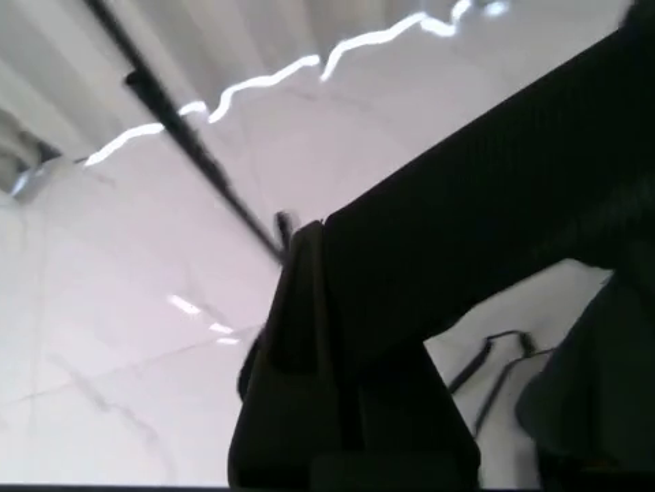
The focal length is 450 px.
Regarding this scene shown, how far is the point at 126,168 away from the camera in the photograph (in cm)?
149.5

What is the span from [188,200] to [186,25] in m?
0.52

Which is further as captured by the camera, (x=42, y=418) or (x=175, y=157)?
(x=175, y=157)

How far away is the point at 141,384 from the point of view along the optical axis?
3.782 ft

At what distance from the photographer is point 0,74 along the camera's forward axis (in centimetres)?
118.3

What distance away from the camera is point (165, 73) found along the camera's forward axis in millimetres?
1354

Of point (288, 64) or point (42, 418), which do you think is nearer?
point (42, 418)

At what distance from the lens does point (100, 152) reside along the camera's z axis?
1.53 meters

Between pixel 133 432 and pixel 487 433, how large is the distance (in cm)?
85.9

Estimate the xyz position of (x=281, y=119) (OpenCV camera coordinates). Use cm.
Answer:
(-15.2, -41.0, 143.9)

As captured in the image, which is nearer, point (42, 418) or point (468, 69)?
point (42, 418)

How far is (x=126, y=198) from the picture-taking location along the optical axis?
1441 millimetres

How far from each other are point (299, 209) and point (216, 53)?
582 millimetres

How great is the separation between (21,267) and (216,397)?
872 millimetres

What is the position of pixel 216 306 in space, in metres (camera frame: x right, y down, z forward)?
(-0.311, 0.169, 1.212)

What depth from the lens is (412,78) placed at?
139.5 centimetres

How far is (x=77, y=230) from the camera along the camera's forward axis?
1.43 metres

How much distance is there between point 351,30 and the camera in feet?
4.74

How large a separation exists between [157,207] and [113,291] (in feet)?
0.99

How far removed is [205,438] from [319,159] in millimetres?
834

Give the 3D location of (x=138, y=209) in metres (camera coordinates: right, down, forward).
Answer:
(-0.624, -0.119, 1.411)
